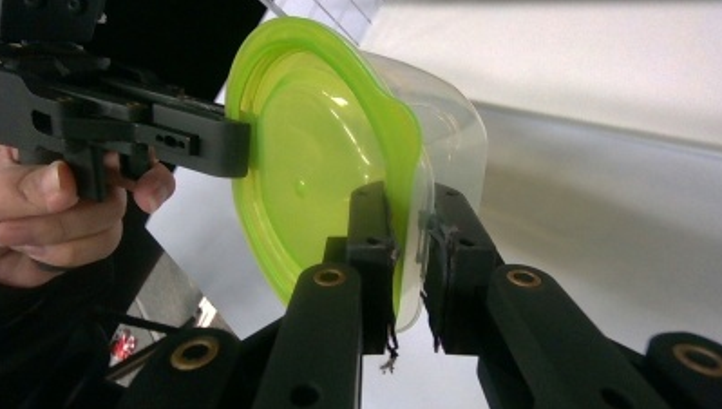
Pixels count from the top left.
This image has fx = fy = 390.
In three-dimensional space, how far apart are pixel (478, 323) and pixel (125, 129)? Give it in inches. roughly 5.9 inches
What's the depth of pixel (659, 180) in this frame? Give it in inches. roughly 7.9 inches
So how much further back is pixel (190, 312) than pixel (333, 176), then? Give it in inches. roughly 53.7 inches
From where this photo was taken, how far away is pixel (46, 85)? Give it in inches. roughly 6.1 inches
